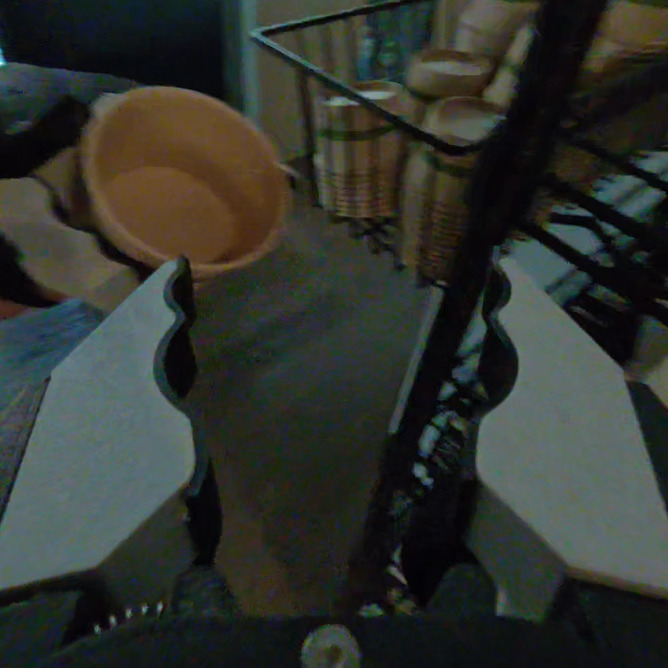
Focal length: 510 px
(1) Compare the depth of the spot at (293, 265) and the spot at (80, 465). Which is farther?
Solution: The spot at (293, 265)
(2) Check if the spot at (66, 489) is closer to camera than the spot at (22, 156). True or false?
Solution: True
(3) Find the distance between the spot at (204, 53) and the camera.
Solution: 71.3 inches
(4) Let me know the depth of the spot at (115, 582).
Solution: 2.5 inches
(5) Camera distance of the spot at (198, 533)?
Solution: 2.9 inches
